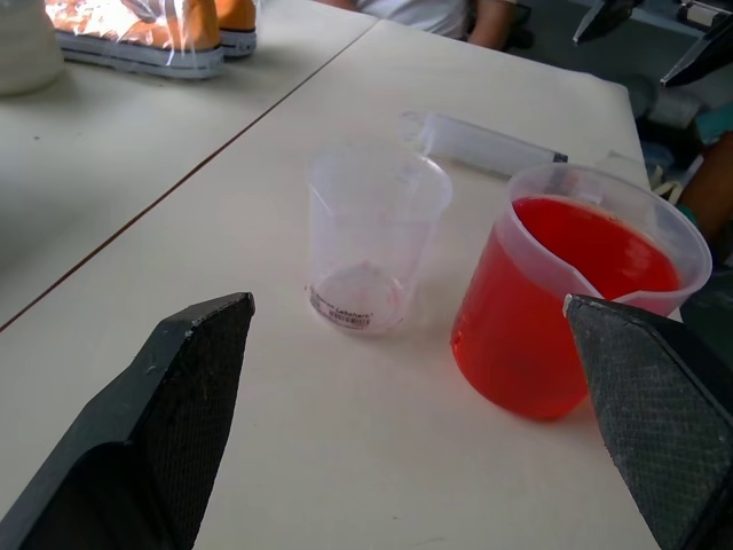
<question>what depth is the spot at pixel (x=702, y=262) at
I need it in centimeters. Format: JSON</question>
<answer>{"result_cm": 19.2}</answer>
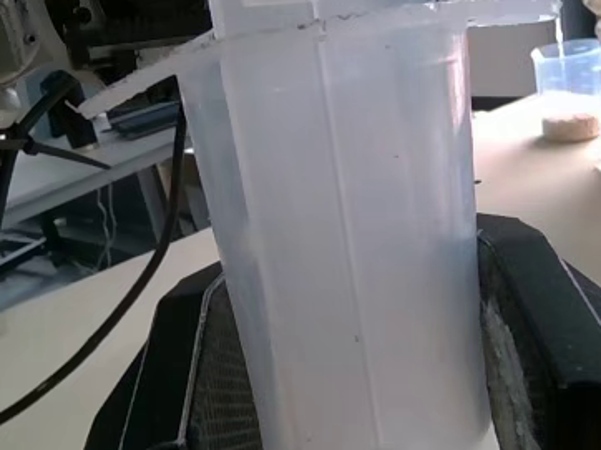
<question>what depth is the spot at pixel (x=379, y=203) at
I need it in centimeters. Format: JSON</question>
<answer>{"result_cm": 7.4}</answer>
